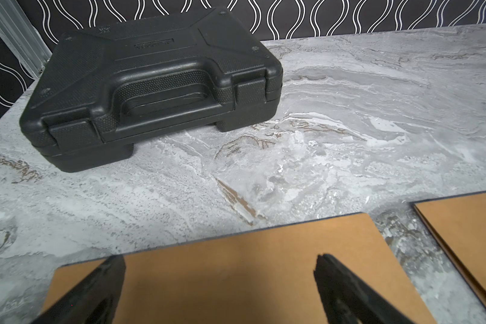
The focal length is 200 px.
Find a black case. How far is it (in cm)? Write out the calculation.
Pixel: (137, 80)
Edge pixels: (21, 115), (267, 49)
Span in the image = √((267 − 21)² + (115 − 49)²) = 255 px
True span ≈ 21.7 cm
Distance = focal length × true span / span in the image = 200 × 21.7 / 255 = 17.0 cm
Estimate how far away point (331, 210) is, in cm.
16.5
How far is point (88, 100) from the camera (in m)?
0.162
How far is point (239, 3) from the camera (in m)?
0.347
